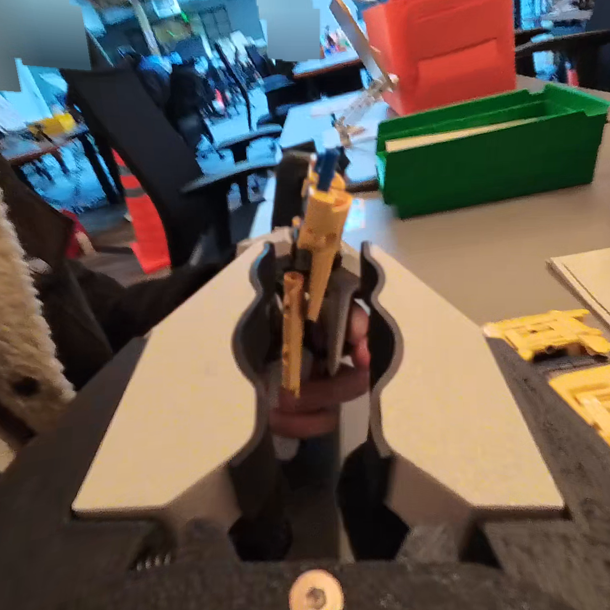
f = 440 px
The camera sees the surface at column 35, row 215 at a depth of 13.3 inches.
The distance from the camera to the surface at column 179, row 484 is 2.7 inches.
From the viewpoint of this photo, the surface at column 309, row 86 is 127.3 inches away.
